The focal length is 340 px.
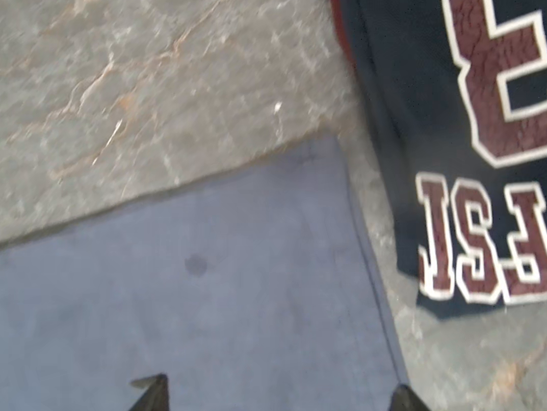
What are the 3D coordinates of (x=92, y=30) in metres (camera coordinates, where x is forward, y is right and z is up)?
(0.247, -0.129, 0.117)

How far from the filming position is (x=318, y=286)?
0.21 m

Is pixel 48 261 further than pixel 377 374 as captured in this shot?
Yes

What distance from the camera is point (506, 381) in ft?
0.63

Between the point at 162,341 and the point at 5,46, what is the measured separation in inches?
9.13

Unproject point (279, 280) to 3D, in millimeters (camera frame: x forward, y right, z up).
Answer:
(214, 3, -44)

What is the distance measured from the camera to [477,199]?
6.69 inches

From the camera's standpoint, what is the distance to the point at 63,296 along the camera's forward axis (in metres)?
0.23

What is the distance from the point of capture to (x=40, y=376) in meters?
0.23

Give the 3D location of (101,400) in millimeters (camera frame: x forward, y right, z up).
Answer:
(223, -110, -116)

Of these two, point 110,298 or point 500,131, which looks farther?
point 110,298

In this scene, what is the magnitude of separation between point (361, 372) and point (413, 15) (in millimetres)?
190

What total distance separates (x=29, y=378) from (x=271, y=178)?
20.2cm

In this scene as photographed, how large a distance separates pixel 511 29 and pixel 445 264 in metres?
0.11

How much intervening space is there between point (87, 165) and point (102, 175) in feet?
0.04

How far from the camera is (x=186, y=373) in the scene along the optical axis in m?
0.22

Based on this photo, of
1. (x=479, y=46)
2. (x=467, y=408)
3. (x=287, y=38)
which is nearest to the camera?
(x=479, y=46)

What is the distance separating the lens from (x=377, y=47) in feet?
0.60

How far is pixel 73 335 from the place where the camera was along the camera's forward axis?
23.0 cm

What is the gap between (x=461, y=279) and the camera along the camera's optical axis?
6.55 inches

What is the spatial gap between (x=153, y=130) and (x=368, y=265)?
163 millimetres

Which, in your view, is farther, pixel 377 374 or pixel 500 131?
pixel 377 374

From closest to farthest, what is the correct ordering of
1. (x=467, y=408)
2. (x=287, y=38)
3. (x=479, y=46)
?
(x=479, y=46), (x=467, y=408), (x=287, y=38)
